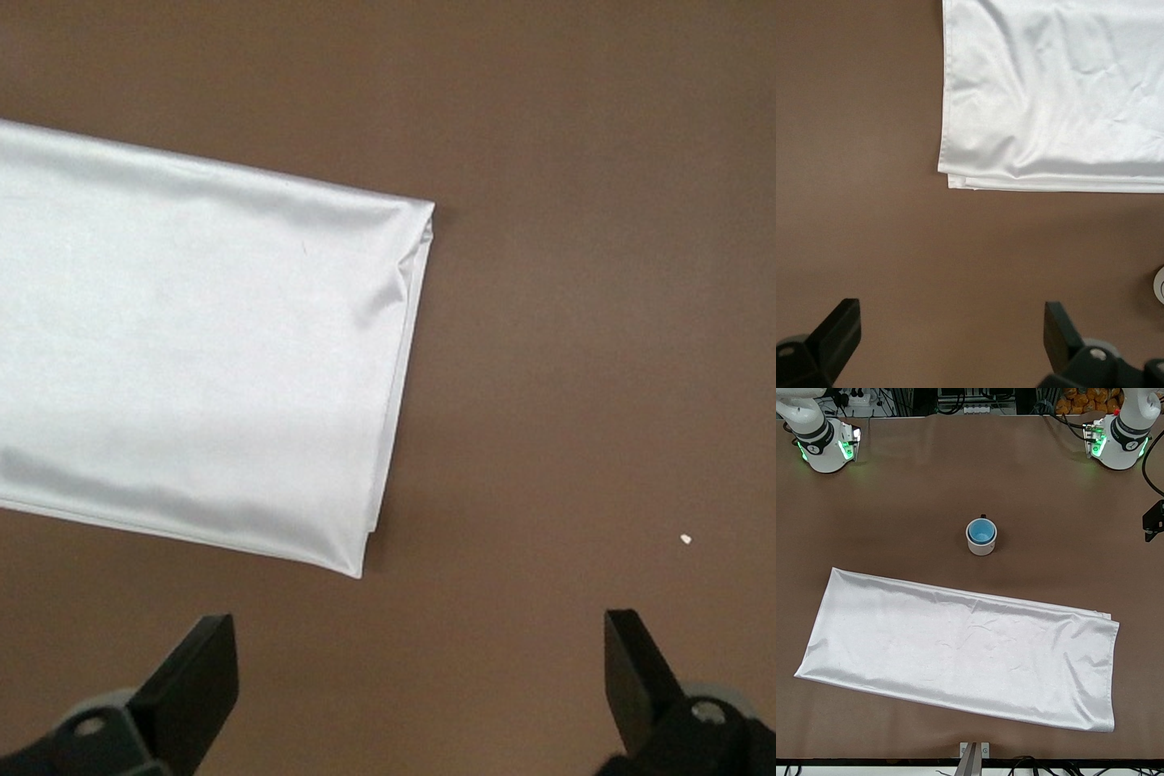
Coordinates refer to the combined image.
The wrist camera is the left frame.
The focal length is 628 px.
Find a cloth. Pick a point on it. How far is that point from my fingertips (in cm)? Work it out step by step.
Where the fingertips would meet: at (422, 618), depth: about 16.4 cm
Cloth: at (152, 339), depth: about 57.1 cm
Ahead = object depth - fingertip depth = 57.1 - 16.4 = 40.7 cm
Right of the fingertips: about -27.4 cm
Down from the fingertips: about -10.6 cm
Straight-line distance = sqrt(ahead^2 + right^2 + down^2) = sqrt(40.7^2 + (-27.4)^2 + (-10.6)^2) = 50.2 cm
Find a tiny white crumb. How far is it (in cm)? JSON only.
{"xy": [684, 537], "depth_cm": 58.7}
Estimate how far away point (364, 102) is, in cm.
56.6
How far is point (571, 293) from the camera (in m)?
0.58
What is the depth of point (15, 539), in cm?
58.4
